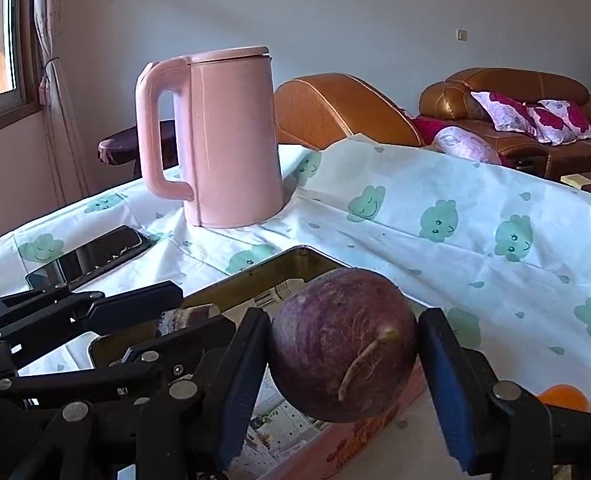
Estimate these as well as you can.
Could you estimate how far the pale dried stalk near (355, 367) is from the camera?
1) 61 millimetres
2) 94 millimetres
2)

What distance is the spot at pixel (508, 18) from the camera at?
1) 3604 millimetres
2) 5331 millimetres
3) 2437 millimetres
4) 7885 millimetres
3)

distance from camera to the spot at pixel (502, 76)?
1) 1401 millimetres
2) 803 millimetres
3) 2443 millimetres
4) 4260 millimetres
3)

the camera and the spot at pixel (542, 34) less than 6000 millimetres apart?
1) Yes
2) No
1)

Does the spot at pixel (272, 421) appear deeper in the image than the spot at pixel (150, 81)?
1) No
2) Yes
1)

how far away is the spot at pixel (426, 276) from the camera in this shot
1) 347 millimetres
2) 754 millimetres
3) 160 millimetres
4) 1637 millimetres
1)

